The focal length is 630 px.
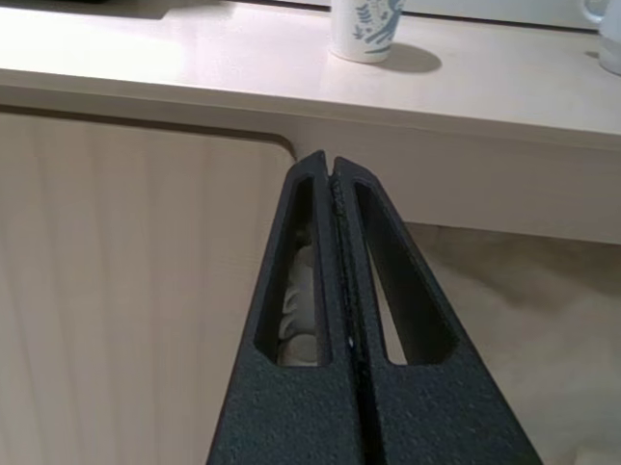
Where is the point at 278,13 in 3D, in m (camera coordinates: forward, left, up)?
(0.619, 0.032, 0.219)

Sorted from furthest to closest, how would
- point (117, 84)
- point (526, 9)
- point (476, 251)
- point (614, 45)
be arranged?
point (476, 251) → point (526, 9) → point (614, 45) → point (117, 84)

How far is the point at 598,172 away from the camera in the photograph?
50.5 centimetres

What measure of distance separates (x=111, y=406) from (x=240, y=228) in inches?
11.17

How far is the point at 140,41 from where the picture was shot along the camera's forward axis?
52.3 centimetres

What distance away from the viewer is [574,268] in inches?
31.46

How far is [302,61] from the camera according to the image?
1.727 feet

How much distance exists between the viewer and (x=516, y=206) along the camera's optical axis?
52.8 centimetres

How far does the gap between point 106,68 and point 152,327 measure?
0.25 metres

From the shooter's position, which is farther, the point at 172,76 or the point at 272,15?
the point at 272,15

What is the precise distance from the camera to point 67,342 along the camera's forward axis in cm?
61.5

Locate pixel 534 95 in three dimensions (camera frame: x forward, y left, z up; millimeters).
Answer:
(525, -184, 113)

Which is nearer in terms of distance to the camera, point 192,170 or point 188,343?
point 192,170

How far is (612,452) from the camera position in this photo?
81.6 cm

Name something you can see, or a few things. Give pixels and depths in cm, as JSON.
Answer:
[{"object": "cabinet door", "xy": [44, 312], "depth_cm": 59.2}]

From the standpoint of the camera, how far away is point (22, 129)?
474mm

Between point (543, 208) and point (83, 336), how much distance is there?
0.44 meters

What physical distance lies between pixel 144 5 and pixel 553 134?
392mm
